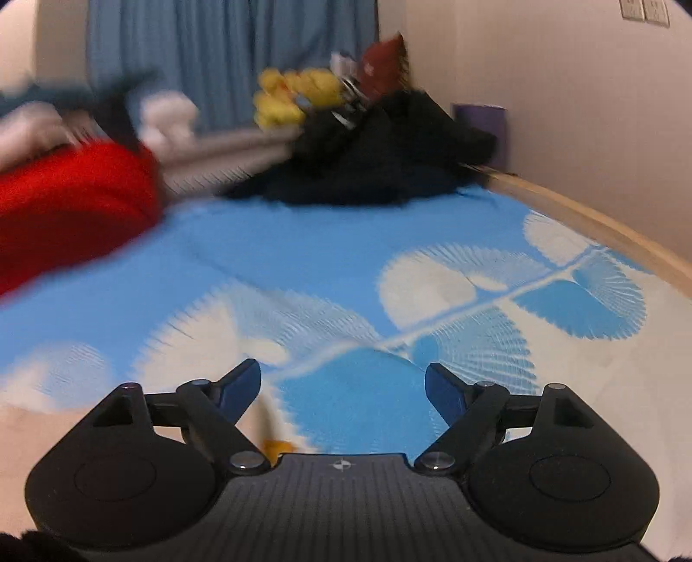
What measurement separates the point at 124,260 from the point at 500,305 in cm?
67.3

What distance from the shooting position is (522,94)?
88.8 centimetres

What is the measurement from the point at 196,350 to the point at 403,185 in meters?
0.543

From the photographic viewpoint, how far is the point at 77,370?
29.7 cm

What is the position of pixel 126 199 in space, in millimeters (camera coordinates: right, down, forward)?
(-458, -193, 553)

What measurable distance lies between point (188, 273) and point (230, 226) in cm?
19.7

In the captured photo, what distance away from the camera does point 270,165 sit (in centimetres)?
84.5

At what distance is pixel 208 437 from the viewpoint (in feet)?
0.211

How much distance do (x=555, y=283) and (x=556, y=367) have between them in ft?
0.589

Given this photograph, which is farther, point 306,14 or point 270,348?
point 306,14

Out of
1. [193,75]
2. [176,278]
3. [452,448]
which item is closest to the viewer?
[452,448]

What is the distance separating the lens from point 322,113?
0.964 m

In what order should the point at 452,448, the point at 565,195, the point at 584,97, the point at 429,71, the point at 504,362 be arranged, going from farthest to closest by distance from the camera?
the point at 429,71 → the point at 565,195 → the point at 584,97 → the point at 504,362 → the point at 452,448

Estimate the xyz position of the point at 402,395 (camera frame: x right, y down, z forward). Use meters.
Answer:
(0.054, 0.095, 0.276)

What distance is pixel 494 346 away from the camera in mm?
318

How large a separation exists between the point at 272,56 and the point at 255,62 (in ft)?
0.358

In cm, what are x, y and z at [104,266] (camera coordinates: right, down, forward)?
(-49.1, -5.0, 53.3)

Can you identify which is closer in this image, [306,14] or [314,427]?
[314,427]

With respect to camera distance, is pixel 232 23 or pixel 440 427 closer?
pixel 440 427

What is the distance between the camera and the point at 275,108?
3.545 ft

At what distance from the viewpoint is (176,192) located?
0.955 metres

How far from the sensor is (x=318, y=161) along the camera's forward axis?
77.7 centimetres

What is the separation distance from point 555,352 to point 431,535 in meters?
0.340
